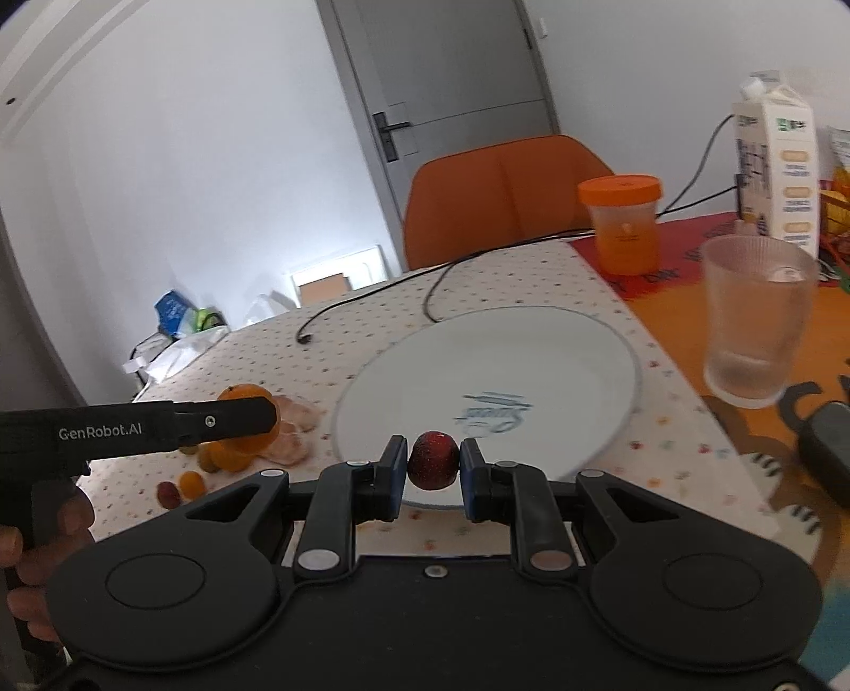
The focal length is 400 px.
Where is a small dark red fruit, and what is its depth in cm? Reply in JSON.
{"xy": [433, 460], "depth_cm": 12.1}
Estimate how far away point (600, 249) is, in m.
0.43
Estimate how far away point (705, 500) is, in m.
0.17
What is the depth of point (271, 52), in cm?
129.8
